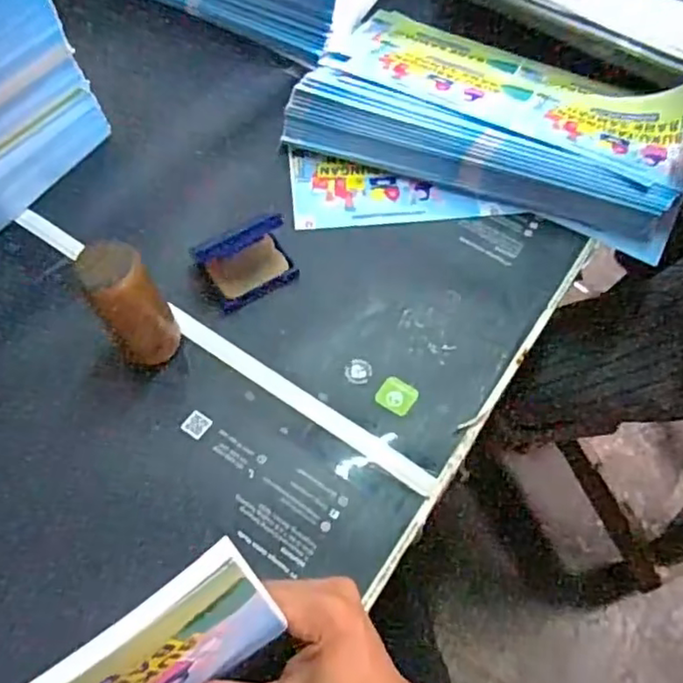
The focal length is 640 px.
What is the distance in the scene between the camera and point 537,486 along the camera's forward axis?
1.165 metres

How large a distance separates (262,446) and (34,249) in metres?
0.259

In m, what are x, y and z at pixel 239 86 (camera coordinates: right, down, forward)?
(-0.099, -0.247, 0.616)

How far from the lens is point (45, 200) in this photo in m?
0.543

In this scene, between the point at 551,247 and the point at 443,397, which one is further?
the point at 551,247

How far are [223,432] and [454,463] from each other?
0.157m

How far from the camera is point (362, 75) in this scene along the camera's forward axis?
0.557m

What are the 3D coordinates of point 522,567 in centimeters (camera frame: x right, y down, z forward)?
(32.4, 40.6, 114.1)

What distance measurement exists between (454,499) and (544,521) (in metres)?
0.167

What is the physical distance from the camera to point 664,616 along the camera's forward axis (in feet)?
3.678

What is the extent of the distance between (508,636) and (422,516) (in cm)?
83.9

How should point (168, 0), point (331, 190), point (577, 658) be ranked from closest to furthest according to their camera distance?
point (331, 190) < point (168, 0) < point (577, 658)

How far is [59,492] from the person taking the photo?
0.446m

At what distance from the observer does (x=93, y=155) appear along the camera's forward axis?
22.46 inches

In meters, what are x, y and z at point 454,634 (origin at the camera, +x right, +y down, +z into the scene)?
(0.196, 0.511, 1.110)

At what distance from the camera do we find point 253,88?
2.020ft

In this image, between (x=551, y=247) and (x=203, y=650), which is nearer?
(x=203, y=650)

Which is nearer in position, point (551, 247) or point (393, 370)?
point (393, 370)

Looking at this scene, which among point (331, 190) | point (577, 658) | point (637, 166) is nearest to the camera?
point (637, 166)

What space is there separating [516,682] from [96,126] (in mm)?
1062

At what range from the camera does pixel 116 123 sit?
59.2cm

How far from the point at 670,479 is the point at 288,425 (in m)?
1.084

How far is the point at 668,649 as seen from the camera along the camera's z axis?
3.622 feet
